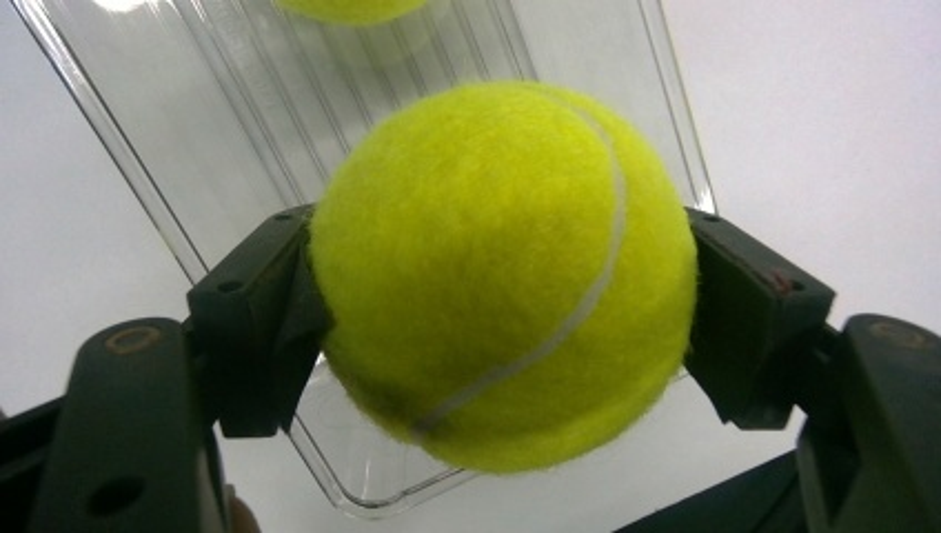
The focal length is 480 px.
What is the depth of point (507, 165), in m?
0.069
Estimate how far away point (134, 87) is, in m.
0.140
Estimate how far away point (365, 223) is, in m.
0.076
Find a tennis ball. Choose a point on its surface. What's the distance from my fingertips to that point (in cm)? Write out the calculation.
Where the fingertips would meet: pixel (492, 246), depth ~ 10.8 cm
Tennis ball: pixel (504, 249), depth ~ 6.7 cm
Ahead = object depth - fingertip depth = 6.7 - 10.8 = -4.1 cm
Right of the fingertips ~ 0.0 cm
Down from the fingertips ~ 0.2 cm
Distance = sqrt(ahead**2 + right**2 + down**2) = sqrt((-4.1)**2 + 0.0**2 + 0.2**2) = 4.1 cm
